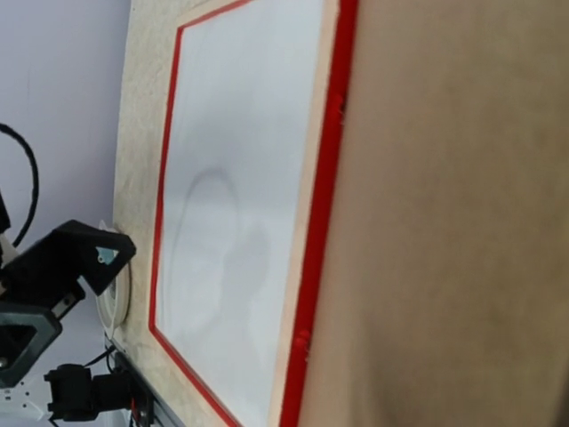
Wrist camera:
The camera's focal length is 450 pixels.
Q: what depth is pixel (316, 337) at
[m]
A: 0.327 m.
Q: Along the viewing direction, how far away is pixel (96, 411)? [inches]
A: 26.2 in.
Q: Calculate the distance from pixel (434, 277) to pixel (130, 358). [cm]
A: 65.5 cm.
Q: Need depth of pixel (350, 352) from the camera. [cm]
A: 29.6 cm.
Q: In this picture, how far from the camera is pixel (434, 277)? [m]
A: 0.243 m.
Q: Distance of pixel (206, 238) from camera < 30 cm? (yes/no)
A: No.
